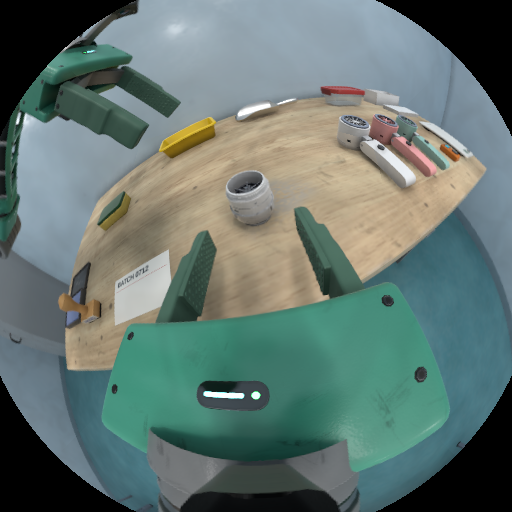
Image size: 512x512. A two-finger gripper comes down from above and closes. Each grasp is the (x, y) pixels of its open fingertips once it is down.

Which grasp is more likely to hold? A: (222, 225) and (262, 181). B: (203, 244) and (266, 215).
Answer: A

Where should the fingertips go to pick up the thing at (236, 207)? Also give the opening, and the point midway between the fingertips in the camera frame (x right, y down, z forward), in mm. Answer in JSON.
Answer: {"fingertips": [[222, 215], [283, 194]], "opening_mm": 72, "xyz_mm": [-4, -57, 182]}

